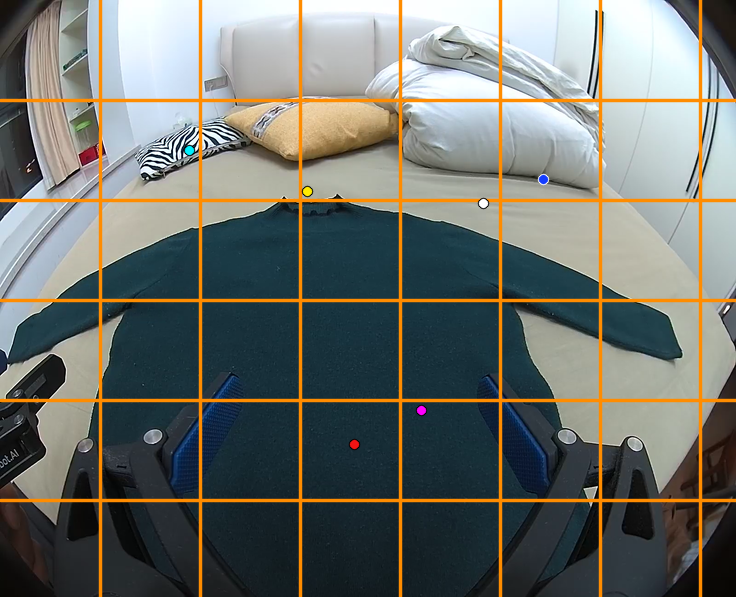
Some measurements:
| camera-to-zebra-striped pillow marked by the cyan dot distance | 617 mm |
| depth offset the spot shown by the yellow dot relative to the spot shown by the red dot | 288 mm |
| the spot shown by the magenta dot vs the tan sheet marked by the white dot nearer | the spot shown by the magenta dot |
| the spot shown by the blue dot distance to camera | 595 mm |
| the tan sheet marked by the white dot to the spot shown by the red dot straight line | 474 mm |
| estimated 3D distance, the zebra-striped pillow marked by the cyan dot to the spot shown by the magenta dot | 845 mm |
